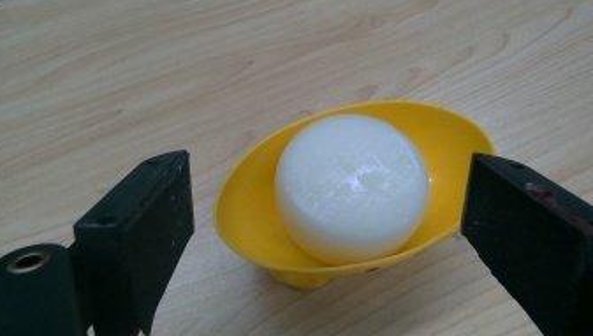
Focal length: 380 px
(1) Is the gap between the camera and the point at (398,6) smaller than 0.7m?
A: Yes
B: No
Solution: A: Yes
(2) Is the gap between the camera and the point at (386,168) smaller than 0.3m?
A: No
B: Yes
Solution: B: Yes
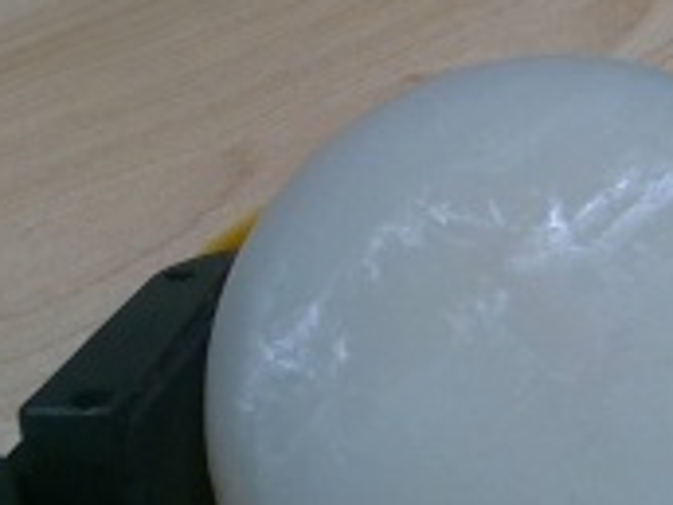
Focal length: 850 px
(3) Is the gap between the camera and the point at (295,385) smaller than 0.026m?
A: Yes
B: No
Solution: B: No
(4) Is the gap between the camera and the point at (275,244) smaller than 0.1m?
A: Yes
B: No
Solution: A: Yes
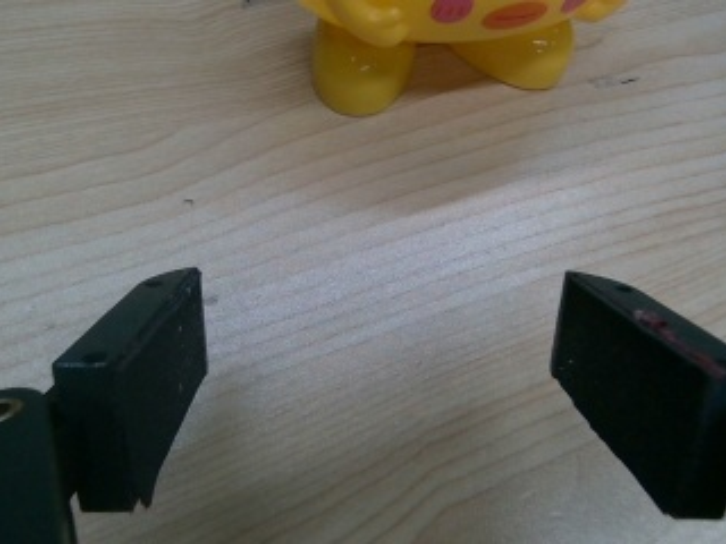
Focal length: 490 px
(5) Is the gap between the camera and the point at (634,372) smaller than 0.04m?
A: No
B: Yes
Solution: A: No
(6) Is the gap between the camera and the point at (80,236) smaller than 0.07m?
A: Yes
B: No
Solution: B: No
